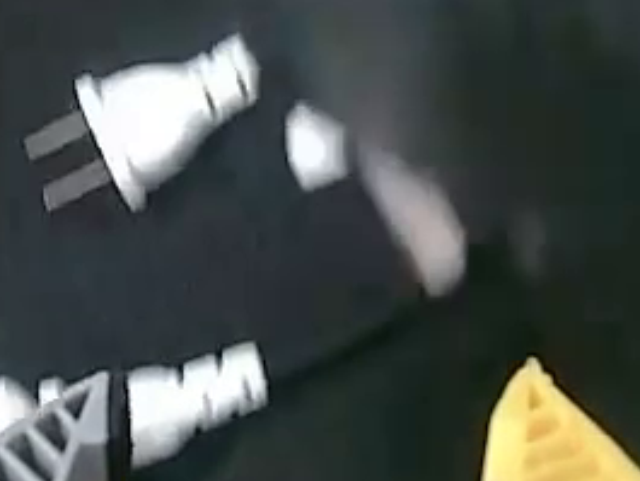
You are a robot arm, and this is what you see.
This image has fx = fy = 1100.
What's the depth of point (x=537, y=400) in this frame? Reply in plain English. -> Looking through the camera, point (x=537, y=400) is about 12.4 cm away.
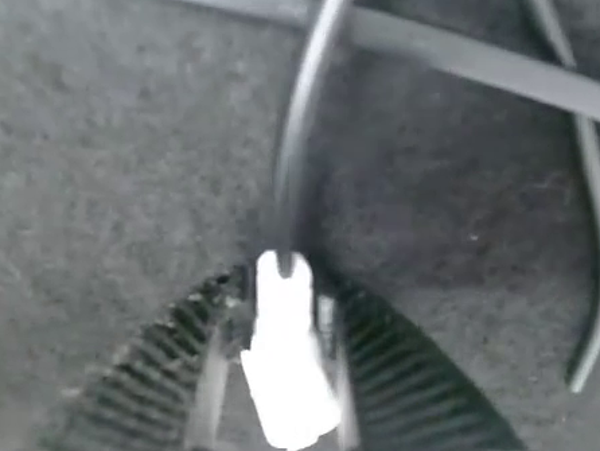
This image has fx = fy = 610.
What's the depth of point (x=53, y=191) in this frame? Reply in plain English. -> Looking through the camera, point (x=53, y=191) is about 11.2 cm away.
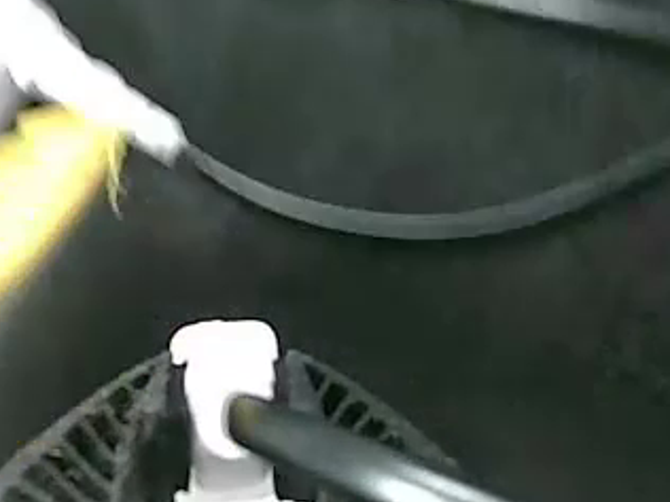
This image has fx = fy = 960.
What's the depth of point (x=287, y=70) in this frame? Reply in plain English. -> Looking through the camera, point (x=287, y=70) is about 21.4 cm away.
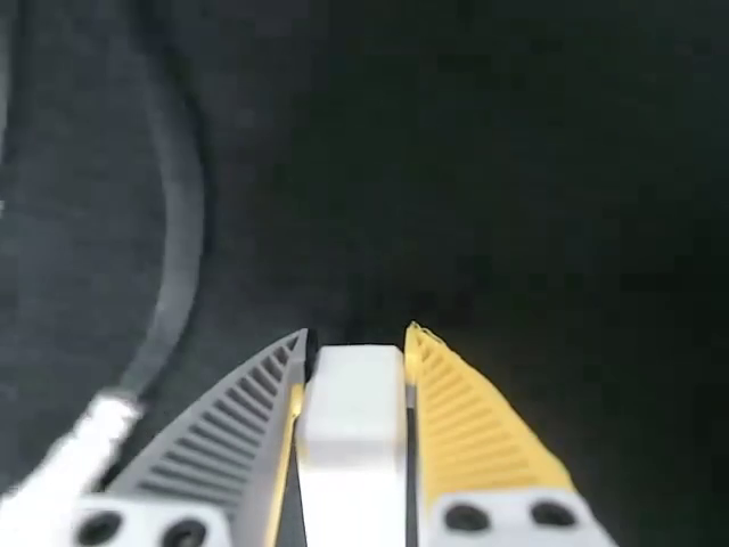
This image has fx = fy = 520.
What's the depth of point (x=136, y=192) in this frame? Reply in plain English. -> Looking through the camera, point (x=136, y=192) is about 13.5 cm away.
